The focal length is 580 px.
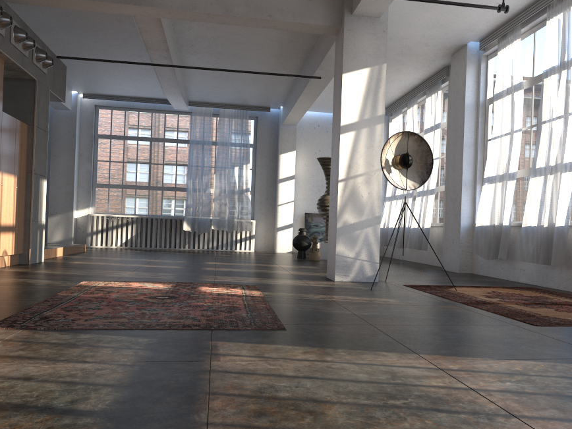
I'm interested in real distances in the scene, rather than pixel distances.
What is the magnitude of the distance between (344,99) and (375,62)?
2.15 ft

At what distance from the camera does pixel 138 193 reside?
16.0m

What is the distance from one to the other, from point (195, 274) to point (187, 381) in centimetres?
552

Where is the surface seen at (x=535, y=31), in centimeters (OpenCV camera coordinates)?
(365, -268, 838)

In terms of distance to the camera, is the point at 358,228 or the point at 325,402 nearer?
the point at 325,402

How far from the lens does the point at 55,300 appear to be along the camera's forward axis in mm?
4833

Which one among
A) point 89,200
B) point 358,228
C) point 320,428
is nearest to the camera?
point 320,428

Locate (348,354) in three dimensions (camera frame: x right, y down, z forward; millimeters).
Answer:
(330, 744, 3058)

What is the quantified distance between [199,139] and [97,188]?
2.97 metres

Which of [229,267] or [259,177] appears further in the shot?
[259,177]

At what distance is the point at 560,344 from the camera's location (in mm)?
3469

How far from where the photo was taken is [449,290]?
21.9ft

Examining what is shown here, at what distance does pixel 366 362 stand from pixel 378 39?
18.7 ft

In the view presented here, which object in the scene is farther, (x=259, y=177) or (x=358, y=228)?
(x=259, y=177)

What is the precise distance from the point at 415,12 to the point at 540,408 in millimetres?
7610

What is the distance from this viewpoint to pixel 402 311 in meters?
4.81

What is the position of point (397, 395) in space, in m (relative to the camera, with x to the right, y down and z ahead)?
(0.45, 0.73, 2.31)

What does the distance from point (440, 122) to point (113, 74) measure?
7292 mm

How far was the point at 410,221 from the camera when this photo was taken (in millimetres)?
12952

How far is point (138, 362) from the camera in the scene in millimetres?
2803

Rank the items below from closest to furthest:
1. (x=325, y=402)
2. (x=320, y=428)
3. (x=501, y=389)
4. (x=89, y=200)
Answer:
(x=320, y=428), (x=325, y=402), (x=501, y=389), (x=89, y=200)

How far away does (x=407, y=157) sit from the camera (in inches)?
278

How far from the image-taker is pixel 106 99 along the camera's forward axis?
15.7 metres
